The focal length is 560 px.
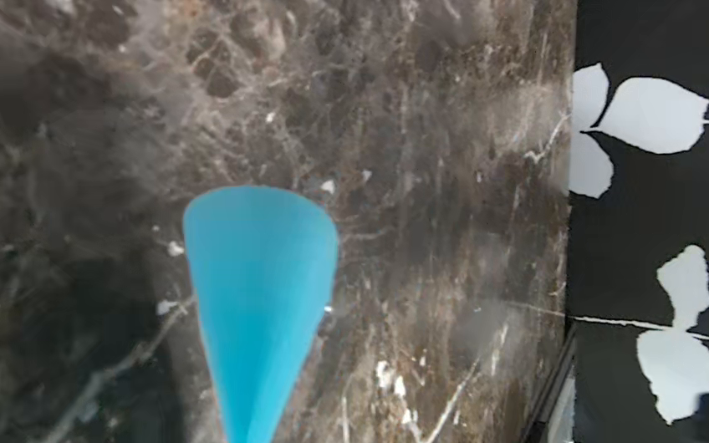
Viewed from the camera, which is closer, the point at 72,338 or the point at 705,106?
the point at 72,338

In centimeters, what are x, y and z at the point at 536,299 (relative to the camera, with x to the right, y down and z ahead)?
(15.2, 6.4, 53.2)

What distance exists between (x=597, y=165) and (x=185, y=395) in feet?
2.143

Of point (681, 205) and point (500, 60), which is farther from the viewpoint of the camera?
point (681, 205)

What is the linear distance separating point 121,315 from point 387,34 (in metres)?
0.152

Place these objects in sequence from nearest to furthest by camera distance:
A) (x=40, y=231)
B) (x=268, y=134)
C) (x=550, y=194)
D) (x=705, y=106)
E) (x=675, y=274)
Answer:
(x=40, y=231) → (x=268, y=134) → (x=550, y=194) → (x=705, y=106) → (x=675, y=274)

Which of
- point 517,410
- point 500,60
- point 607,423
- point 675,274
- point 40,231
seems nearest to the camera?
point 40,231

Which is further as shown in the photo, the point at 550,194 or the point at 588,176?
the point at 588,176

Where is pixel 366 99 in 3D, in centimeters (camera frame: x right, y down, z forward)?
(0.3, -4.2, 21.2)

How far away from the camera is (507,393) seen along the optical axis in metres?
0.458

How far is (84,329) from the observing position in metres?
0.107

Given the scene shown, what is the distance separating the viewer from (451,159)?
0.303 meters

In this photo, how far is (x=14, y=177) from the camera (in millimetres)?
91

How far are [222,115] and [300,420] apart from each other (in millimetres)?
100

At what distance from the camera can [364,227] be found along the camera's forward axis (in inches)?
8.58

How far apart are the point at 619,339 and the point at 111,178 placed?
2.400 feet

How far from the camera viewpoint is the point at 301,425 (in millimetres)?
187

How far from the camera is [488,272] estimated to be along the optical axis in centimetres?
38.5

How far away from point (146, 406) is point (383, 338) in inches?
5.16

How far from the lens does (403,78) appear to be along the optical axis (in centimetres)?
24.1

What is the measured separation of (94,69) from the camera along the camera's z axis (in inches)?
4.11

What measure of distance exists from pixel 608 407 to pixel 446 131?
23.29 inches

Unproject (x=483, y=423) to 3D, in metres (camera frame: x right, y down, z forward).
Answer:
(0.081, 0.125, 0.397)
